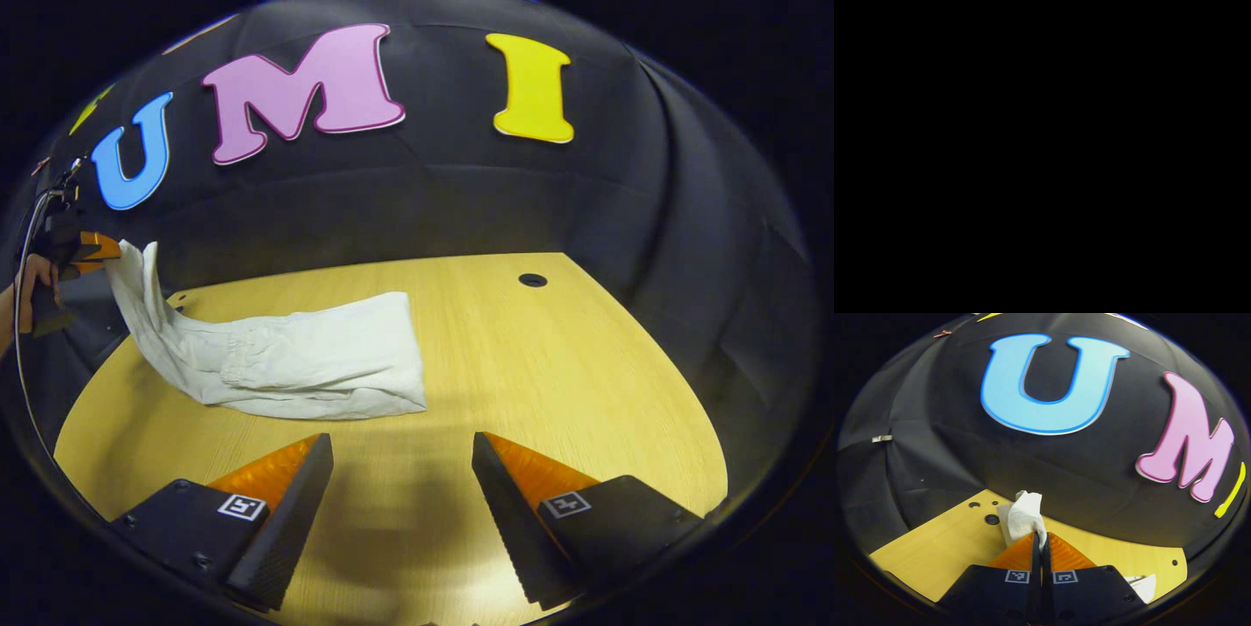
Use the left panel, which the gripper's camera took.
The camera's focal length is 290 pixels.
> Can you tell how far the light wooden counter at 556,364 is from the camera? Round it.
0.33 meters
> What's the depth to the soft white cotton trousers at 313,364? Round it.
0.30 meters
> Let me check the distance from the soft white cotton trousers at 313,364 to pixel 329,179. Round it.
0.42 meters
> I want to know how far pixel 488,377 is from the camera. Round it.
0.33 meters
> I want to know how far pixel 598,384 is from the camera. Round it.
0.29 meters
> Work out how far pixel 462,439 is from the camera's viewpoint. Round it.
0.26 meters
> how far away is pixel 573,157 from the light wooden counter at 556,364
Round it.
0.49 meters
